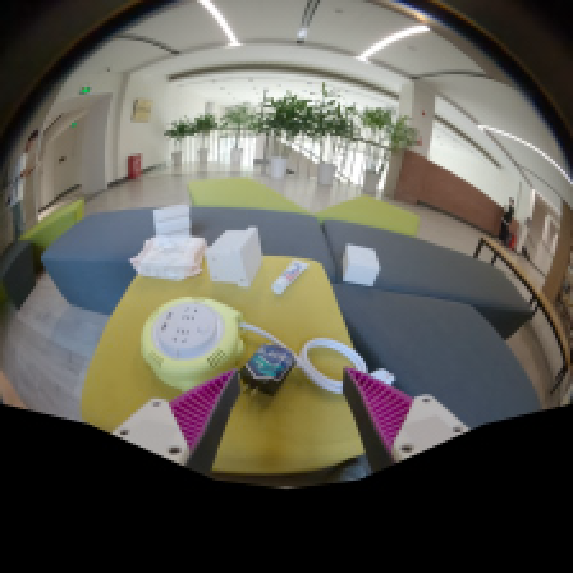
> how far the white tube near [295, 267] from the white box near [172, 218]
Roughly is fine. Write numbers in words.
thirty-eight centimetres
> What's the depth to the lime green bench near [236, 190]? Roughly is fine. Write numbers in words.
one hundred fifteen centimetres
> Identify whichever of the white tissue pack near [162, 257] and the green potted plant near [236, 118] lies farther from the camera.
the green potted plant
